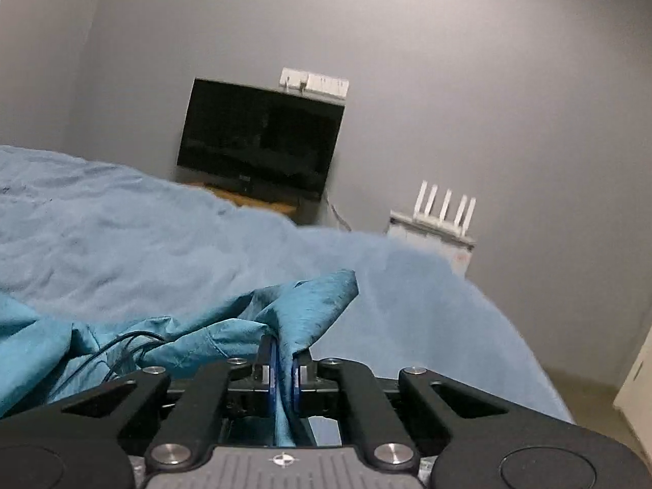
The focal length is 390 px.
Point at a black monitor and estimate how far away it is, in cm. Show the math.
Position in the image: (248, 134)
Endpoints: (248, 184), (270, 90)
Size in the image = sqrt((270 - 248)^2 + (184 - 90)^2) = 97 px
Actual size ≈ 47.3 cm
Distance = focal length * actual size / size in the image = 390 * 47.3 / 97 = 190.2 cm
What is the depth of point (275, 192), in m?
1.89
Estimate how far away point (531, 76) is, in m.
1.48
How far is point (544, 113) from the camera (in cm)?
149.9
